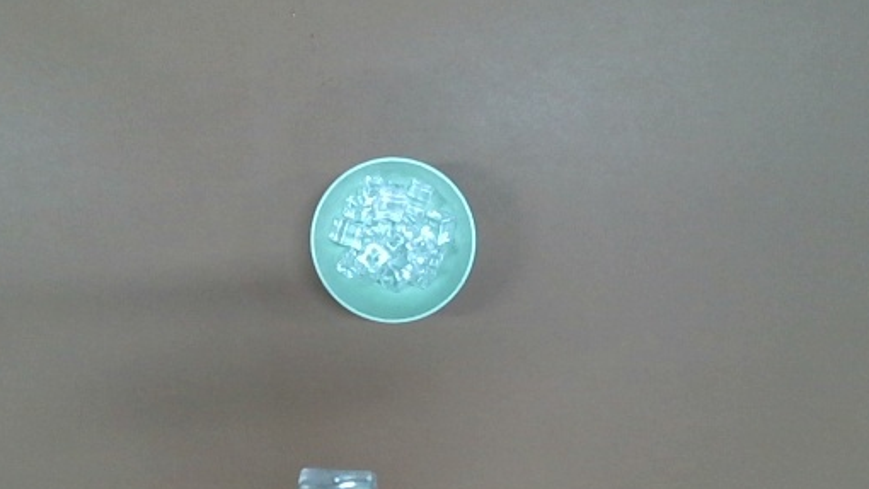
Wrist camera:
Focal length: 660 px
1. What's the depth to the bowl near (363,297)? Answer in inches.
22.8 inches
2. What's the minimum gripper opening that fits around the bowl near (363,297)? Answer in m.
0.140 meters
